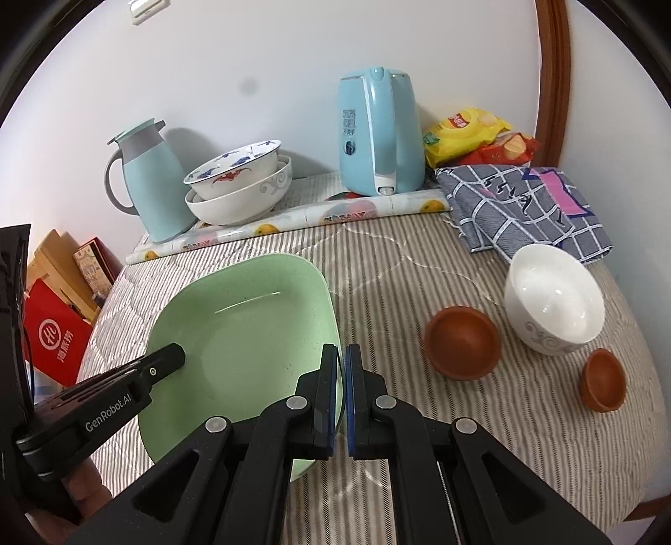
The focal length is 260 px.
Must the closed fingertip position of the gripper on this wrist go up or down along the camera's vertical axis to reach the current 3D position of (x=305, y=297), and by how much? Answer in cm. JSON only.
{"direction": "up", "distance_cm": 2.9}

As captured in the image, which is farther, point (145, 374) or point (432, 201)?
point (432, 201)

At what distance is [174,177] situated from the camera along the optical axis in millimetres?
373

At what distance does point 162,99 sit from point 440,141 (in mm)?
545

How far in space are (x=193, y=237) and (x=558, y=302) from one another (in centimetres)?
52.0

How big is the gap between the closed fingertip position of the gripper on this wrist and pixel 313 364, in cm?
2.4

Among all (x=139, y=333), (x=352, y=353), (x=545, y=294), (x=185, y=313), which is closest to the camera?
(x=352, y=353)

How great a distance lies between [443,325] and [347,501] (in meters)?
0.172

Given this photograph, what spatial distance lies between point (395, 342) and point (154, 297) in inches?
14.09

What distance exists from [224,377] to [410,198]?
1.035 feet

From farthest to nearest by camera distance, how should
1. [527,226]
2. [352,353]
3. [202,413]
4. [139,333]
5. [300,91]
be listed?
[300,91]
[139,333]
[527,226]
[202,413]
[352,353]

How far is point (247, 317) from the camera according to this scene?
0.175 meters

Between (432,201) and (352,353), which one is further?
(432,201)

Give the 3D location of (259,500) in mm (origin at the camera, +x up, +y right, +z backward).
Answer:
(-47, -18, -40)

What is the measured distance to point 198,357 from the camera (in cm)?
16.1

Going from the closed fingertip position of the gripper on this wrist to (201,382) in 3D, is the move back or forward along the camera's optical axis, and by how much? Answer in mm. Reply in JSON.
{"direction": "forward", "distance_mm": 19}

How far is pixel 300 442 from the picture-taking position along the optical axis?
2.53 inches

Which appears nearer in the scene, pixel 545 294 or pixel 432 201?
pixel 545 294

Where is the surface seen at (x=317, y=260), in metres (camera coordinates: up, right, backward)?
(0.033, -0.030, -0.324)

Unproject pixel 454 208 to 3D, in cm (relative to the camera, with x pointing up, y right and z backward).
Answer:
(10.3, 15.0, -30.9)

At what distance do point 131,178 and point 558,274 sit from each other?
648 mm

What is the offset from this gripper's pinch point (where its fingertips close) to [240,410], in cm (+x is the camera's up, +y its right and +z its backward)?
(-3.9, -6.3, -0.7)

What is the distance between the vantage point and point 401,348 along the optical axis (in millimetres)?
234

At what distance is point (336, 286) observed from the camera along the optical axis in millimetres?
294

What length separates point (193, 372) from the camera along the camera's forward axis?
152 millimetres

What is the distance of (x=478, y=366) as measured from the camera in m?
0.187

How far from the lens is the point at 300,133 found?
1.416ft
